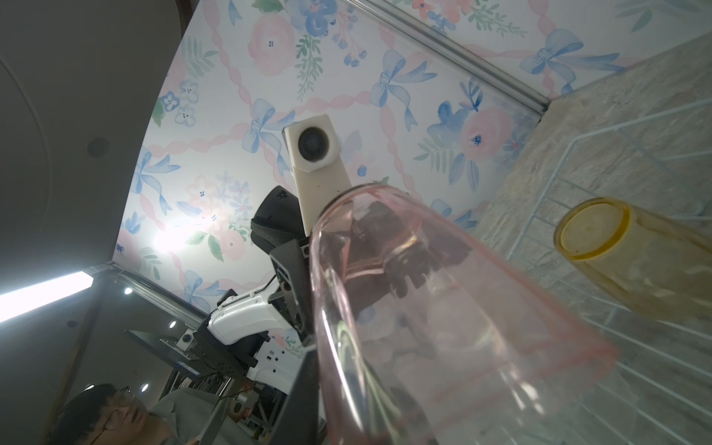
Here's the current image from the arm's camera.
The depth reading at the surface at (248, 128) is 0.715 meters.
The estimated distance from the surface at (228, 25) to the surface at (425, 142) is 0.627 meters.
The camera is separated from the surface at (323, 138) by 0.182 meters.
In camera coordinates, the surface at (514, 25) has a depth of 0.511 meters.
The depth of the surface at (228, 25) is 0.694 meters.
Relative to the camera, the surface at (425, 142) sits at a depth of 0.704 meters.
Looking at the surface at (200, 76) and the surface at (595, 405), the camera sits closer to the surface at (595, 405).
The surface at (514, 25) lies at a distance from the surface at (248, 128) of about 0.663 meters.
